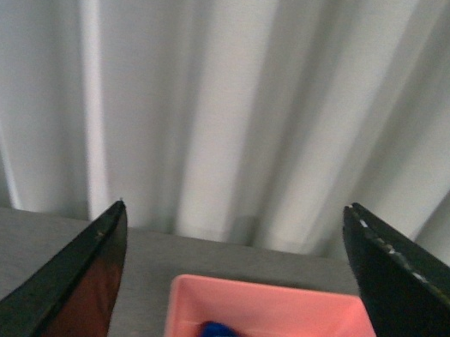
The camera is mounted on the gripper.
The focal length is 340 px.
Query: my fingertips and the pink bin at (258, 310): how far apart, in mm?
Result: 426 millimetres.
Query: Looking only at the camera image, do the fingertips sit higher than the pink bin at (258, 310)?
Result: Yes.
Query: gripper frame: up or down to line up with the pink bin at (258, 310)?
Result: Down.
